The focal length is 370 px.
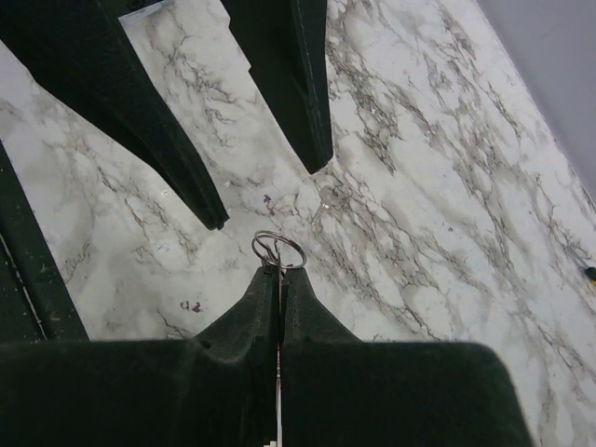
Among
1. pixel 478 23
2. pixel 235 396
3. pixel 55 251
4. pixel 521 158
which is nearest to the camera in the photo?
pixel 235 396

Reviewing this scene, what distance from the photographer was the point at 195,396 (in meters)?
0.038

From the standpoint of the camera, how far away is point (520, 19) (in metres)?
0.579

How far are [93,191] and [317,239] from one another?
0.232 meters

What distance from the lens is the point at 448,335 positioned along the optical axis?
0.434 meters

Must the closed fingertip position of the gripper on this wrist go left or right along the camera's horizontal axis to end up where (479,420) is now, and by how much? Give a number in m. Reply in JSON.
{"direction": "right", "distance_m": 0.020}

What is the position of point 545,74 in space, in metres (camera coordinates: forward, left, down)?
(0.581, -0.394, -0.245)

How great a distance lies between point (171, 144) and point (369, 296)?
0.352m

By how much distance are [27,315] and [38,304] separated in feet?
0.036

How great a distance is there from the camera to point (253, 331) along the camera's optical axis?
0.080m

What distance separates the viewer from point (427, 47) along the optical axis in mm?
547

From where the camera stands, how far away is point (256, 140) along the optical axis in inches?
16.48

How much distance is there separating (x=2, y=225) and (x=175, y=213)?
0.486 ft

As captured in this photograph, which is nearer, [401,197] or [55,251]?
[55,251]

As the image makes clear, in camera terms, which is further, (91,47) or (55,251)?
(55,251)

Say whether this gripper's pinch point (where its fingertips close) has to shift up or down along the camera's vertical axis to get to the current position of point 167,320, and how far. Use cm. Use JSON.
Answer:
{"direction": "down", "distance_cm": 7.0}

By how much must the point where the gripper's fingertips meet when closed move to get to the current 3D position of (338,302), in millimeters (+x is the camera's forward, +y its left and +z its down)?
(252, -47, 64)

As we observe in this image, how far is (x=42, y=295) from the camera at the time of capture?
319 millimetres

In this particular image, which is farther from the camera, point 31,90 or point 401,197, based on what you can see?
point 401,197

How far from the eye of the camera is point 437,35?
561 mm

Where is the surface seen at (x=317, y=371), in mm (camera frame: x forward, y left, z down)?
(31, -1, 12)

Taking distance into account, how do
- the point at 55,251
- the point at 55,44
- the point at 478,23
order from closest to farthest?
the point at 55,44 → the point at 55,251 → the point at 478,23

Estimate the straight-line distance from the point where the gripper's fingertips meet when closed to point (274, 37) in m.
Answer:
0.086

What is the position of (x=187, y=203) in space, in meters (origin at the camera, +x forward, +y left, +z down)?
(0.109, 0.034, -0.007)

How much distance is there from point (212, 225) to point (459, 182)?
460 millimetres

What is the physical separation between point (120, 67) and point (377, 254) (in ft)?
1.246

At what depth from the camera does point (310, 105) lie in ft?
0.378
